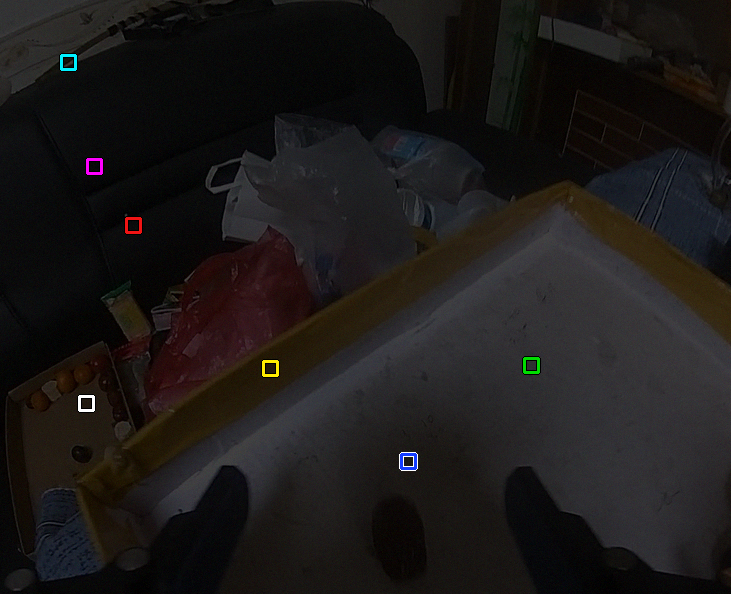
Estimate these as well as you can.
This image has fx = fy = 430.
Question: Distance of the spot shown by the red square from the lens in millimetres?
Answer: 669 mm

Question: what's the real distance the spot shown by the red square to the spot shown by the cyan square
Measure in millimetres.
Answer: 394 mm

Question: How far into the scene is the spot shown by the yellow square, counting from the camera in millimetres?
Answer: 148 mm

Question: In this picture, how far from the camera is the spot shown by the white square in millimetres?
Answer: 536 mm

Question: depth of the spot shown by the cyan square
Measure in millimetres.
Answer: 603 mm

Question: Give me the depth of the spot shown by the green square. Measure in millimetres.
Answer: 199 mm

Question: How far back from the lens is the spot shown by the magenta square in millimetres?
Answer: 602 mm

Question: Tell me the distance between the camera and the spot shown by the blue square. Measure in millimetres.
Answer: 160 mm

